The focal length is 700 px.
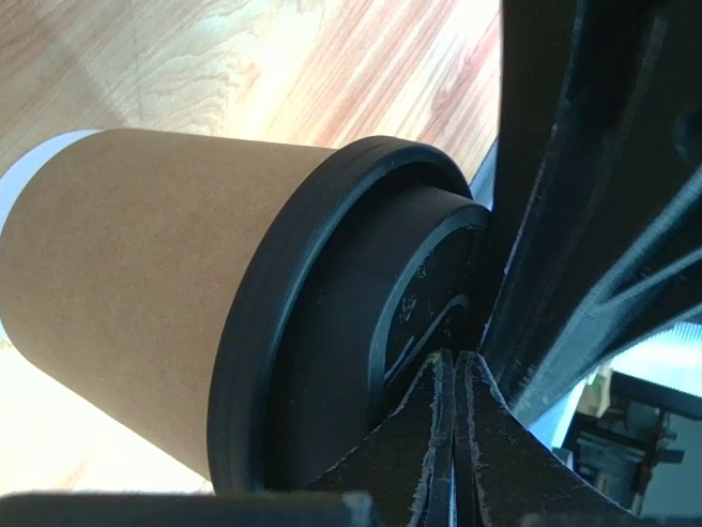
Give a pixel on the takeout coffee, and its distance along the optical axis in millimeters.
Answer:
(125, 290), 135 millimeters

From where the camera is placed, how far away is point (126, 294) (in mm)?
135

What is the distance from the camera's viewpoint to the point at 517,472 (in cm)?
7.9

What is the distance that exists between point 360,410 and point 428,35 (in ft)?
0.817

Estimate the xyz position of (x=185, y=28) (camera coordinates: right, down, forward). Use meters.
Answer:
(-0.045, -0.065, 0.204)

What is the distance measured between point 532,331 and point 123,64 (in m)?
0.126

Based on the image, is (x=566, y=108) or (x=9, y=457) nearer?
(x=566, y=108)

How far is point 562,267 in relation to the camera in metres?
0.131

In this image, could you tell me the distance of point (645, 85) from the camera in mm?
109

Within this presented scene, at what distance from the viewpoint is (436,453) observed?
0.088m

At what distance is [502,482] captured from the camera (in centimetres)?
7.7

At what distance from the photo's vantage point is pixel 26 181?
0.543ft

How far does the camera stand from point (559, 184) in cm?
13.4

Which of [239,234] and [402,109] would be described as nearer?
[239,234]

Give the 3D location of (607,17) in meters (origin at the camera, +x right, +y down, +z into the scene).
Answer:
(0.046, -0.044, 0.121)

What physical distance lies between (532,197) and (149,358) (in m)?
0.078

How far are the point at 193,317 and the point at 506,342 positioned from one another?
0.207 ft

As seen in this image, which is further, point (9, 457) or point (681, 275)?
point (9, 457)
